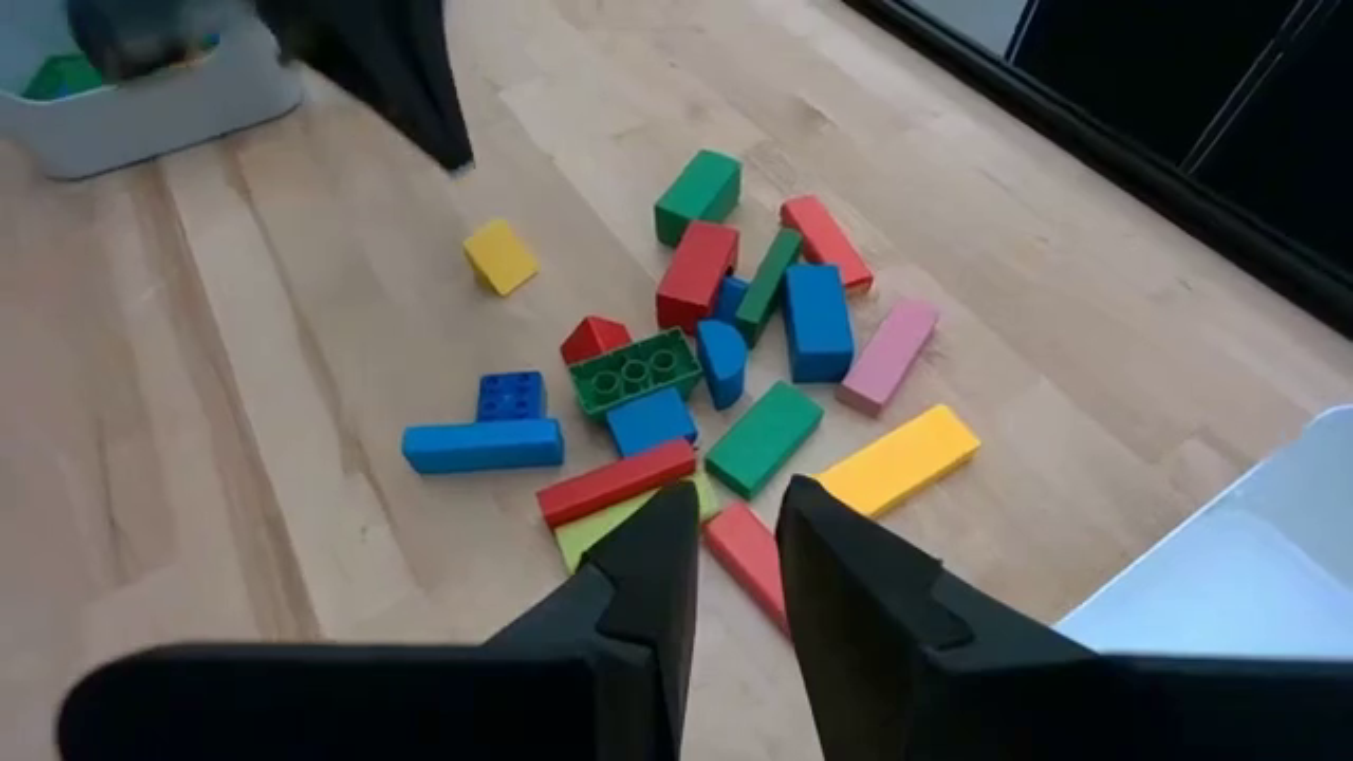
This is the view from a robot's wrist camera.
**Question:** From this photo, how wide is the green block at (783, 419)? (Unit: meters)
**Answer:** 0.030 m

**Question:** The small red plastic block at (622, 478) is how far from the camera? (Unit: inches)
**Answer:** 12.6 in

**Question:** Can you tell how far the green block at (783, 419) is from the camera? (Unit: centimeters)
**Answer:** 34.8 cm

